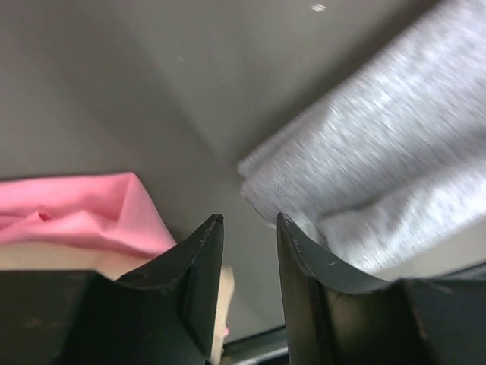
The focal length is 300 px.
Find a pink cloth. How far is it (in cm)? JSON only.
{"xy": [107, 212], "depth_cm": 17.7}
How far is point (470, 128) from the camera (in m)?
0.144
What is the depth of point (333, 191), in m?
0.167
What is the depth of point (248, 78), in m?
0.147
